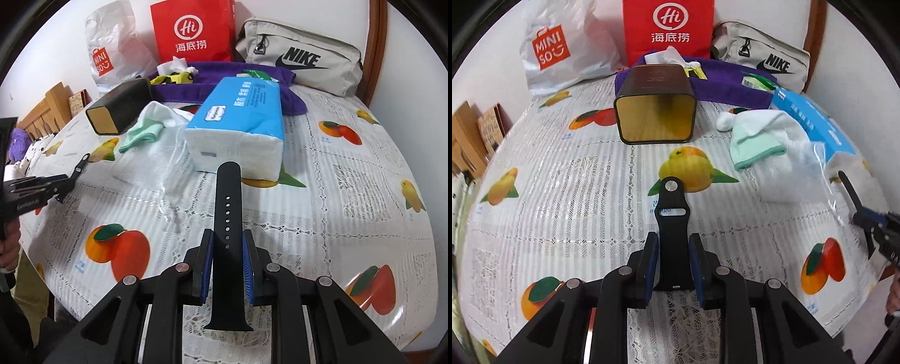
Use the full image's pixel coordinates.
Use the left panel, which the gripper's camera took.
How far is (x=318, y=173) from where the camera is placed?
0.178 m

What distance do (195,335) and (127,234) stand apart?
4.22 inches

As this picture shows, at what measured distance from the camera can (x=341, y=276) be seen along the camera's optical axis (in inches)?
4.27

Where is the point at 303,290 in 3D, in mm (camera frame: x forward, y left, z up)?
(61, -33, -44)

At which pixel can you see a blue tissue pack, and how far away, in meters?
(240,123), 0.138 meters

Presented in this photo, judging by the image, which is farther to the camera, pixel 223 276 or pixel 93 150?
pixel 93 150

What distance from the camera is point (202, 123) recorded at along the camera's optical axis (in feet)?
0.466

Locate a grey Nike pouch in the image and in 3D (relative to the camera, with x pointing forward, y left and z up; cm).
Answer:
[302, 59], at (30.7, -18.8, 32.9)

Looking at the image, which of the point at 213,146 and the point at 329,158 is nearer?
the point at 213,146

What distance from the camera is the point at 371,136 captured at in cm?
23.4

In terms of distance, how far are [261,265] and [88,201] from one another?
0.209m

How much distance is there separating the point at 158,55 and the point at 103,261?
60.6 centimetres

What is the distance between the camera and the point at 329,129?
0.234m

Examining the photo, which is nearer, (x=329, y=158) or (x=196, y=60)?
(x=329, y=158)

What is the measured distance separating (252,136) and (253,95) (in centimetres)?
7.0

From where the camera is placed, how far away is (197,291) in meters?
0.061

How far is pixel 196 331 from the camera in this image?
3.61 inches

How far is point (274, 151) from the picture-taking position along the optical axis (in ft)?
0.463

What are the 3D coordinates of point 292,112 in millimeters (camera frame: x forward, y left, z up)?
(252, -107, 128)
